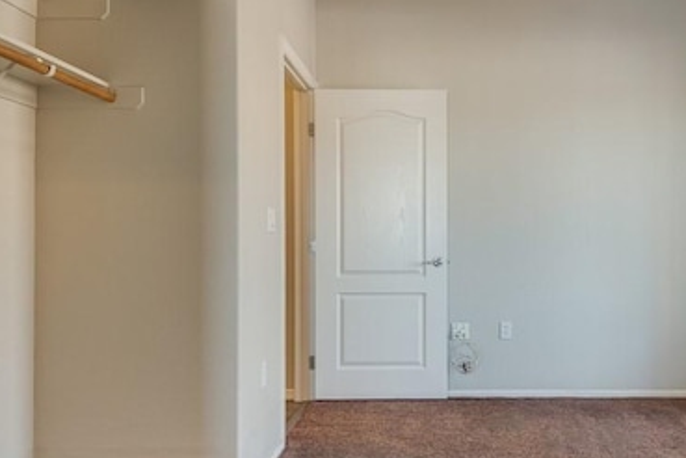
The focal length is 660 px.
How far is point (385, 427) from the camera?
3.75 metres

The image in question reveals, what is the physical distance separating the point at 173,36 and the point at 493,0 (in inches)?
97.4

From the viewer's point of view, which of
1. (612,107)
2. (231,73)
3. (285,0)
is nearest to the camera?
(231,73)

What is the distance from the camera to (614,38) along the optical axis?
429 cm

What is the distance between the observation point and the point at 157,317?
277 cm

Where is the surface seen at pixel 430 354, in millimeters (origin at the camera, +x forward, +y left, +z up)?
(4344, -585, -830)

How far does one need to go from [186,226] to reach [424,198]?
199 centimetres

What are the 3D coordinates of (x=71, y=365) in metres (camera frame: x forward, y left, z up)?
(2.83, 1.07, -0.55)

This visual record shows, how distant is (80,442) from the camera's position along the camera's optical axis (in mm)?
2824

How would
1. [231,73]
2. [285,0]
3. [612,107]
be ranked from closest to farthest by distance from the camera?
[231,73]
[285,0]
[612,107]

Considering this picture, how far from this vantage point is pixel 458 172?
4.41 metres

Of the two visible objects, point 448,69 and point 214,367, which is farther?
point 448,69

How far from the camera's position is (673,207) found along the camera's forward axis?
4228mm

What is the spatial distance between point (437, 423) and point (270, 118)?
1.95 m

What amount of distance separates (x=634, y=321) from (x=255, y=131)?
2.87m

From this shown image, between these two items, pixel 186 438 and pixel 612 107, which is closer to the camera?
pixel 186 438

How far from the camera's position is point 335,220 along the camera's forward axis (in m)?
4.41

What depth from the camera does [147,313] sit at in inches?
109

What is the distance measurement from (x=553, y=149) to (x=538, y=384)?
1587 mm

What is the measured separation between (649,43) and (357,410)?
3.09 metres

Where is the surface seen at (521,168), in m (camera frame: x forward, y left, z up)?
(4.36, -1.21, 0.41)

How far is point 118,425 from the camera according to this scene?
9.19ft

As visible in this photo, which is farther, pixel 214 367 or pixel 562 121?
pixel 562 121
